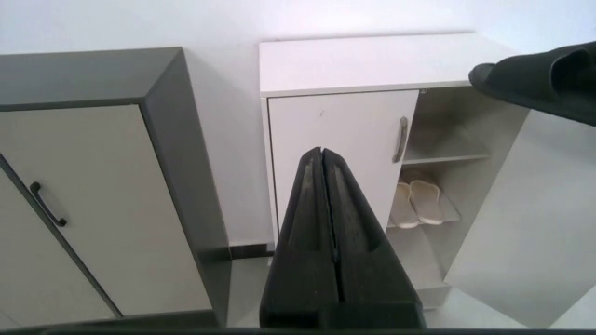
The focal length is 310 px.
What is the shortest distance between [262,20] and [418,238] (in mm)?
702

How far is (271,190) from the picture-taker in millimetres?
504

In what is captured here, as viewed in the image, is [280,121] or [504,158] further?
[504,158]

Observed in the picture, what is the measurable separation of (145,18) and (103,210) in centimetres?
34.7

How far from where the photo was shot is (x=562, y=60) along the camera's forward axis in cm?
26.8

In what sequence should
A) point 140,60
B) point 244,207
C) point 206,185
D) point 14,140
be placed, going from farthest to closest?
1. point 244,207
2. point 206,185
3. point 140,60
4. point 14,140

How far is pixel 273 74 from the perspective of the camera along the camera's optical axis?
44.5 centimetres

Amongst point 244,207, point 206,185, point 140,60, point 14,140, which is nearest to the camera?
point 14,140

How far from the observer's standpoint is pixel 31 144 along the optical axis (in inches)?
16.55

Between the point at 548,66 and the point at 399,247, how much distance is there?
0.671 m

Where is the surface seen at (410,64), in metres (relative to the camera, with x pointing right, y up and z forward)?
(0.178, 0.167, 0.472)

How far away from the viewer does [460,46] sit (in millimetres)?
547

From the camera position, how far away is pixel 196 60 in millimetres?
605

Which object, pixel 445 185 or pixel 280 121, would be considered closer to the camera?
pixel 280 121

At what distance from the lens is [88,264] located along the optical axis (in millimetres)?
584

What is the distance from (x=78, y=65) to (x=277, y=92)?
1.171 feet

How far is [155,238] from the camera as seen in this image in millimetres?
549

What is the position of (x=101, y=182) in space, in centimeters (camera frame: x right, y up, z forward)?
(-29.4, -1.6, 46.4)

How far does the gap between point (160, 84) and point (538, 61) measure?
17.75 inches

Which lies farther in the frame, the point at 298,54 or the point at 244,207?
the point at 244,207

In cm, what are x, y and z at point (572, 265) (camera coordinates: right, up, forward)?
(50.6, -17.0, 55.3)

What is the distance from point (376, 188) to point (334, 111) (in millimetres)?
178

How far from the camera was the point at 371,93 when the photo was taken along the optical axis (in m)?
0.416
